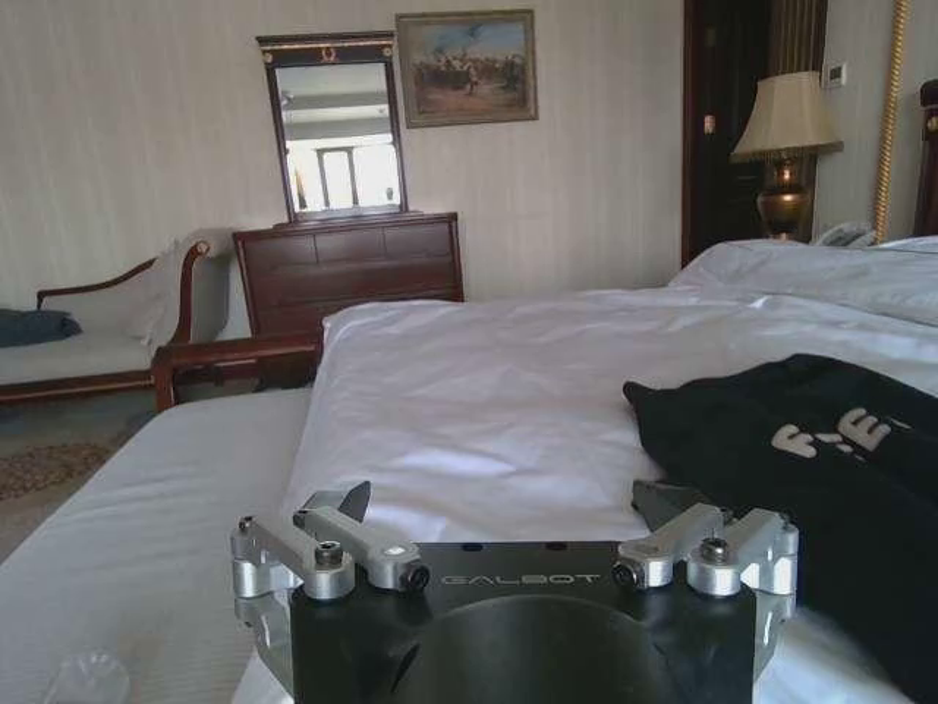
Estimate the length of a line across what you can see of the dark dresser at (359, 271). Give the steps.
Real size ≈ 114.2 cm
Opposite edges: (243, 283), (459, 261)
Size in the image = √((459 − 243)² + (283 − 261)²) = 217 px
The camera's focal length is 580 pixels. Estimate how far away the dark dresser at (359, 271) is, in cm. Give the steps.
Distance from the camera = focal length × real size / size in the image = 580 × 114.2 / 217 = 305.2 cm
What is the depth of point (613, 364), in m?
0.94
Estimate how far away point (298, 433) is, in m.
1.23
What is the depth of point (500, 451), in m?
0.64
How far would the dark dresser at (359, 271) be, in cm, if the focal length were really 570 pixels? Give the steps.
Distance from the camera = focal length × real size / size in the image = 570 × 114.2 / 217 = 300.0 cm
